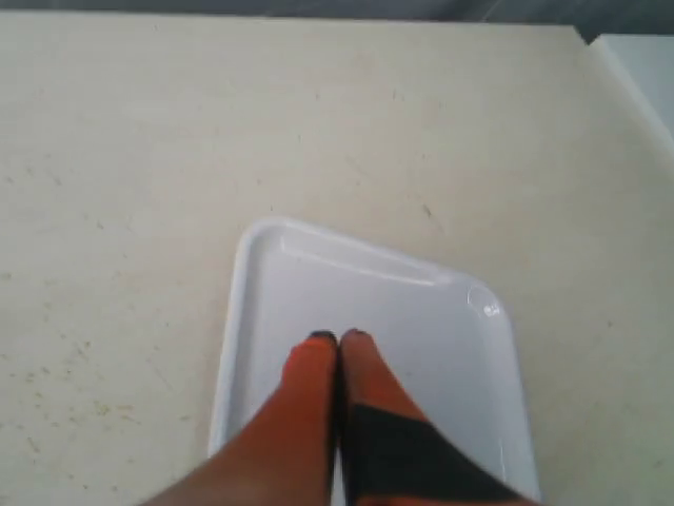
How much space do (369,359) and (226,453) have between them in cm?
3.7

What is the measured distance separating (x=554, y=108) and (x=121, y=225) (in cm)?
46.5

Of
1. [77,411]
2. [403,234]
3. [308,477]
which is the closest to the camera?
[308,477]

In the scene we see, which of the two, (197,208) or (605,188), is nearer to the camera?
(197,208)

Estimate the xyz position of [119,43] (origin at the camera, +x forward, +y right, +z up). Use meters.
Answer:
(0.306, -0.126, 0.109)

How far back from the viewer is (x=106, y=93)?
0.287 m

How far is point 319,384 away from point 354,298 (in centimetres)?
21.4

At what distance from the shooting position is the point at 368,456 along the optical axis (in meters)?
0.070

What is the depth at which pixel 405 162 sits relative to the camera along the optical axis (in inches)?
15.28

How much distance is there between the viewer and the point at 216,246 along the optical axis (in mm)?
279

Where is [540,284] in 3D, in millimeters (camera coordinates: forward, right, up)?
(405, 159, -42)

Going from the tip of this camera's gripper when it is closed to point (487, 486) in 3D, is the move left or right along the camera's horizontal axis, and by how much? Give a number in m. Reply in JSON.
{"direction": "right", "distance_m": 0.017}

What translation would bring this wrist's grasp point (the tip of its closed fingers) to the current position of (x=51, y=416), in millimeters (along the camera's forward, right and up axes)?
(90, -115, -43)

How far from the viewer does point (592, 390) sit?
380 mm

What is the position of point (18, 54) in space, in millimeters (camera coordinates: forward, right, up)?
(271, -164, 91)

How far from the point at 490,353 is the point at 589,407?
0.312 feet

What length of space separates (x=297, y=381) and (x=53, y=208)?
0.666 ft

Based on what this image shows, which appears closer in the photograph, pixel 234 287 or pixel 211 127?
pixel 234 287

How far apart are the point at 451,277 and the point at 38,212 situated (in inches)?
9.54

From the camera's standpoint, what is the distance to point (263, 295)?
275 millimetres

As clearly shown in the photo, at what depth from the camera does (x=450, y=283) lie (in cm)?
34.6

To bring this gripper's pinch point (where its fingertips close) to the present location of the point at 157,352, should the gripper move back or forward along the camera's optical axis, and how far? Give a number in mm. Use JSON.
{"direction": "forward", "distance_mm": 121}

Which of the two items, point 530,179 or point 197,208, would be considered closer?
point 197,208

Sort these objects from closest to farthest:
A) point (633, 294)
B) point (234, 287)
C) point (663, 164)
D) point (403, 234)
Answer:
point (234, 287)
point (403, 234)
point (633, 294)
point (663, 164)

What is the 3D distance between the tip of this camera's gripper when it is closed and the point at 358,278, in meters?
0.193

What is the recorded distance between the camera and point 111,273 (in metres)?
0.246

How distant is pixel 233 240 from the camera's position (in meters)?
0.286
